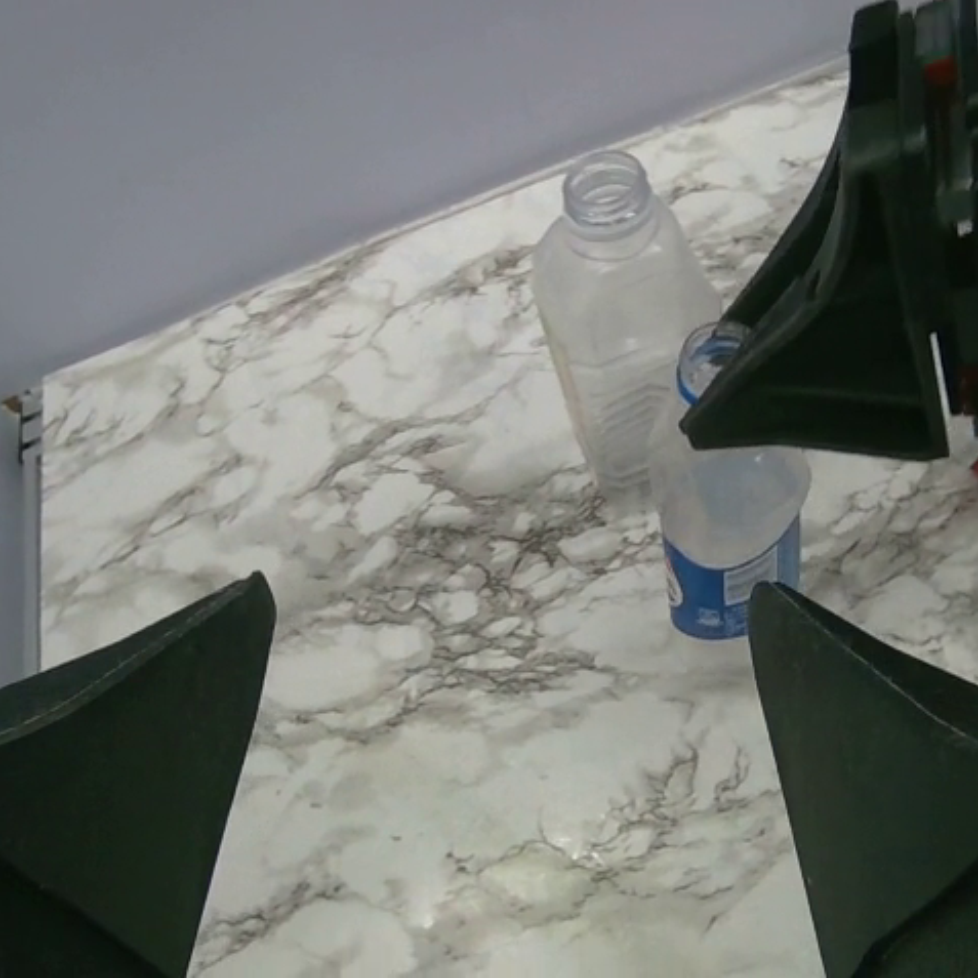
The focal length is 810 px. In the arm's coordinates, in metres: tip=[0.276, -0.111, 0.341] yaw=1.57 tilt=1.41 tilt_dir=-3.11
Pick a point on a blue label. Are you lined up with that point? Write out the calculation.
Blue label: at (710, 597)
Spot straight below the gripper: (641, 838)
Gap right in the image ≈ 0.044 m
Gap up in the image ≈ 0.078 m
Image right, in the arm's axes = (cos(yaw), sin(yaw)) = (cos(1.57), sin(1.57)) = (0.001, 1.000)
Image up, in the arm's axes = (-sin(yaw), cos(yaw)) = (-1.000, 0.001)
Move = gap right · image right + gap up · image up = 0.044 · (0.001, 1.000) + 0.078 · (-1.000, 0.001) = (-0.078, 0.044) m
Goal = tip + move = (0.276, -0.111) + (-0.078, 0.044) = (0.198, -0.067) m
Distance to move = √((-0.078)² + 0.044²) = 0.090 m
Lined up (within 0.02 m)? 0.090 ≥ 0.02, so no
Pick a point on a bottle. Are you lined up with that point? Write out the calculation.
Bottle: at (624, 290)
Spot straight below the gripper: (641, 838)
Gap right in the image ≈ 0.019 m (as if seen from straight overhead; perspective puts the point's pixel left of the landing spot)
Gap up in the image ≈ 0.207 m
Image right, in the arm's axes = (cos(yaw), sin(yaw)) = (cos(1.57), sin(1.57)) = (0.001, 1.000)
Image up, in the arm's axes = (-sin(yaw), cos(yaw)) = (-1.000, 0.001)
Move = gap right · image right + gap up · image up = 0.019 · (0.001, 1.000) + 0.207 · (-1.000, 0.001) = (-0.207, 0.019) m
Goal = tip + move = (0.276, -0.111) + (-0.207, 0.019) = (0.069, -0.092) m
Distance to move = √((-0.207)² + 0.019²) = 0.208 m
Lined up (within 0.02 m)? 0.208 ≥ 0.02, so no
